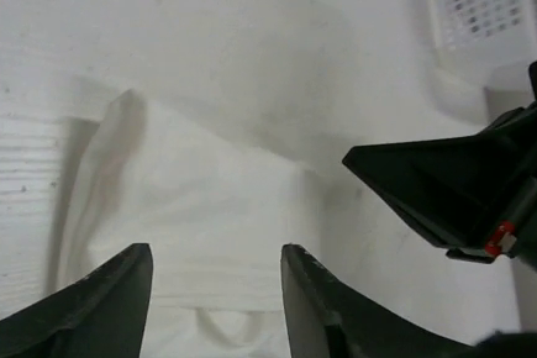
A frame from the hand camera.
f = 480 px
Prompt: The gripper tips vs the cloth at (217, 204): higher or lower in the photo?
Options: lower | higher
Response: lower

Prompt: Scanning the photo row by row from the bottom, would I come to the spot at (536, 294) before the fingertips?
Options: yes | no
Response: yes

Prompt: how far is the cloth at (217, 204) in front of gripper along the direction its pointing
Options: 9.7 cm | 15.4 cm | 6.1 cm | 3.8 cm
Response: 9.7 cm

